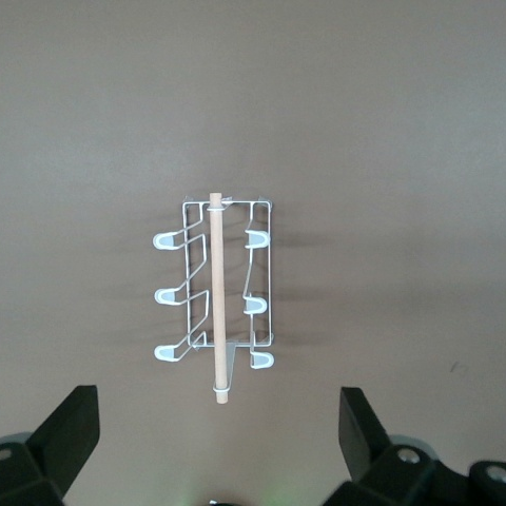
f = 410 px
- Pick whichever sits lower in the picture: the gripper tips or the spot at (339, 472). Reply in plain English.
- The spot at (339, 472) is lower in the picture.
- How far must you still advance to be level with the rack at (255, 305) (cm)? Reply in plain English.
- Counting only the direction the gripper points, the rack at (255, 305) is ahead of the jaw tips by 31.9 cm.
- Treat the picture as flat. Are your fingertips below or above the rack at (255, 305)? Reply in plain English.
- The fingertips appear below the rack at (255, 305) in the picture.
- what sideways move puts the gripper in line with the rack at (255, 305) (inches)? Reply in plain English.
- In the left-right direction, the rack at (255, 305) is displaced from the claw by 0.9 in to the right.
